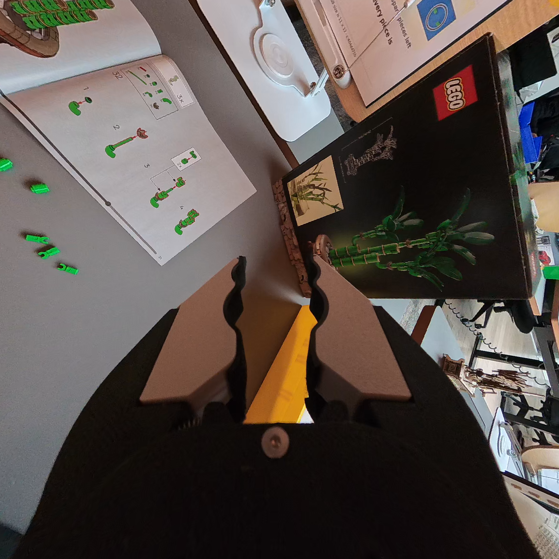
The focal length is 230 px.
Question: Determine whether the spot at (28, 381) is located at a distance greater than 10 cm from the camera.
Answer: yes

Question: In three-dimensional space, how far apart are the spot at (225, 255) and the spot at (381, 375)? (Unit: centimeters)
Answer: 28.0 cm

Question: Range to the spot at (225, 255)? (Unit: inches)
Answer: 12.6 in

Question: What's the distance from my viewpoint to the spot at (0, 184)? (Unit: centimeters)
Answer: 20.5 cm

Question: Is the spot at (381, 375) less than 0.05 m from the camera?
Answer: no

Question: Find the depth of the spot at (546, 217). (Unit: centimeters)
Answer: 131.6 cm

